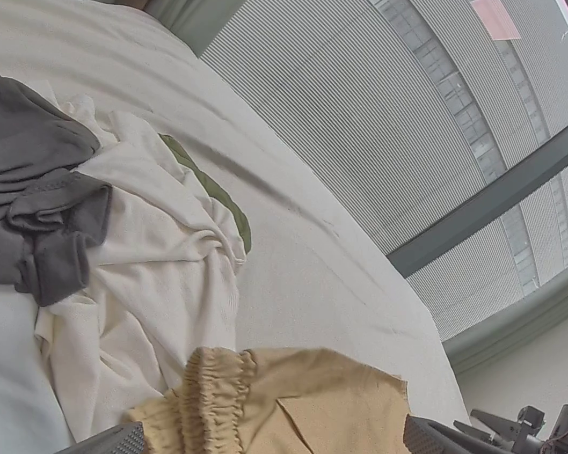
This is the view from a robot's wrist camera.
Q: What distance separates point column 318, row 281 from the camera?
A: 43.6 cm.
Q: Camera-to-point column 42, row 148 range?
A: 14.6 cm.
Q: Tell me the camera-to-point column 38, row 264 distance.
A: 10.4 cm.
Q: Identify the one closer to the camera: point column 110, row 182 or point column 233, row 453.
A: Point column 233, row 453.
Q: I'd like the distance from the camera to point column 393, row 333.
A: 59.6 cm.
